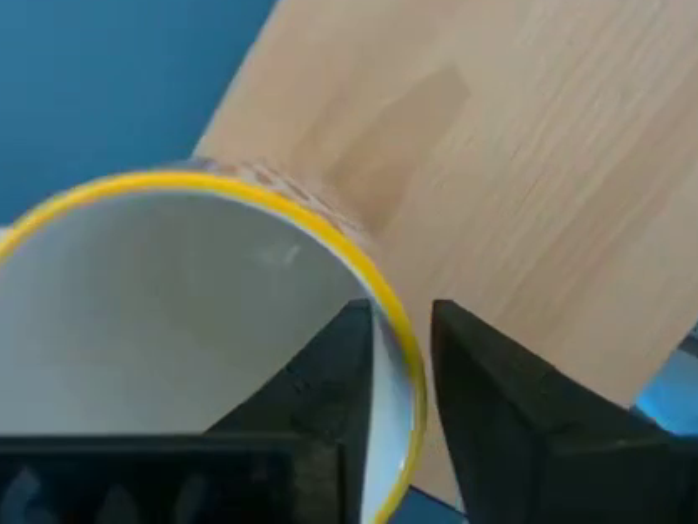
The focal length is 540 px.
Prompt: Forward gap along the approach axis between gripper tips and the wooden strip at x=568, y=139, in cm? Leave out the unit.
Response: 9.2

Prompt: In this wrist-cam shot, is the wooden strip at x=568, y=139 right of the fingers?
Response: yes

